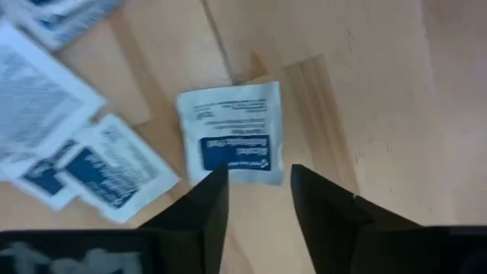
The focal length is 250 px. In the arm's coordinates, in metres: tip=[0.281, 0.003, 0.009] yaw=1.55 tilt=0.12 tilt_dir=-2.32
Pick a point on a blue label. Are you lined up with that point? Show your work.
Blue label: at (233, 142)
Spot straight below the gripper: (267, 162)
Offset right in the picture ≈ -0.017 m
Offset up in the picture ≈ 0.010 m
Picture right, in the arm's axes = (cos(yaw), sin(yaw)) = (cos(1.55), sin(1.55)) = (0.021, 1.000)
Picture up, in the arm's axes = (-sin(yaw), cos(yaw)) = (-1.000, 0.021)
Move = offset right × picture right + offset up × picture up = -0.017 × (0.021, 1.000) + 0.010 × (-1.000, 0.021) = (-0.010, -0.017) m
Goal = tip + move = (0.281, 0.003) + (-0.010, -0.017) = (0.271, -0.014) m
Distance to move = √((-0.010)² + (-0.017)²) = 0.01972 m
Lined up (within 0.02 m)? 0.01972 < 0.02, so yes
